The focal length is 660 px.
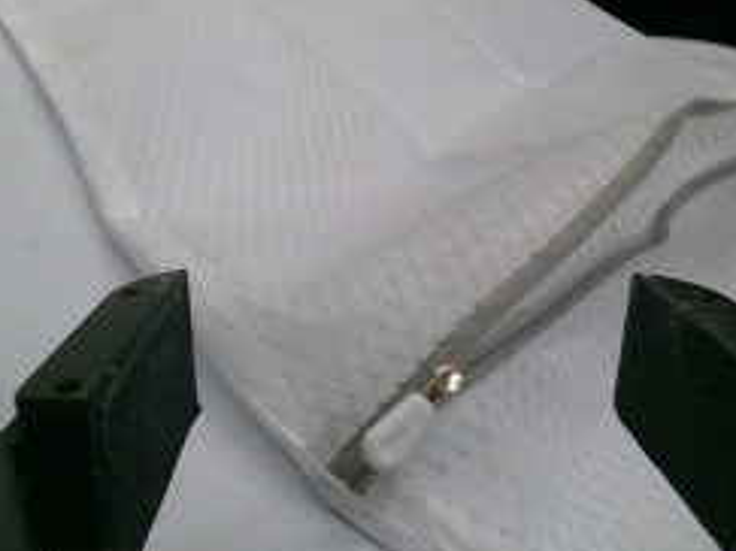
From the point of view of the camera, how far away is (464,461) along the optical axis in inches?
7.24

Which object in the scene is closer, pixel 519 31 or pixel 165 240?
pixel 165 240

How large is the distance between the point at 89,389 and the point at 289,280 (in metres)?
0.154

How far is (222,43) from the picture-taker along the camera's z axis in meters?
0.332

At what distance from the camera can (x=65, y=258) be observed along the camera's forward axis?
20.1 cm

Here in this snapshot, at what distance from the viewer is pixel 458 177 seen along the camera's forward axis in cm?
29.9

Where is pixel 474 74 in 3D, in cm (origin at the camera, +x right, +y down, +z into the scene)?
(6.2, -11.9, 39.9)

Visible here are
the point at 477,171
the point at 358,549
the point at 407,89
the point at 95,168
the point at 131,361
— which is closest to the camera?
the point at 131,361

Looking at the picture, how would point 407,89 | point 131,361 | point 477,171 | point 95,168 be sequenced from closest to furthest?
point 131,361 → point 95,168 → point 477,171 → point 407,89

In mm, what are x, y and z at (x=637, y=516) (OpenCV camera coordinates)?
(78, 70, 190)

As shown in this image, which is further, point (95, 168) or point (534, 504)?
point (95, 168)

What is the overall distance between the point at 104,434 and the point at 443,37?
1.313 ft

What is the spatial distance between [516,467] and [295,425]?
6.5 centimetres

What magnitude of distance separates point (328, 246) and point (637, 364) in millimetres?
153

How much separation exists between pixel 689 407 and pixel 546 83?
0.362 meters

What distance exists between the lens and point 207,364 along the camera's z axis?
188 mm

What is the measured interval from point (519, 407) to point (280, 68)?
212mm

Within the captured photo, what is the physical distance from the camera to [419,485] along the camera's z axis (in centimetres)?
17.4

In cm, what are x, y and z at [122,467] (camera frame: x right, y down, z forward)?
(-2.8, 2.2, 7.2)

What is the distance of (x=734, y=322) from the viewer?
87 millimetres

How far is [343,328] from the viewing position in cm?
19.7

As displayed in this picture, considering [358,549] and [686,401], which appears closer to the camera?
[686,401]

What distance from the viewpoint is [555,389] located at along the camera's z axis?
0.213m
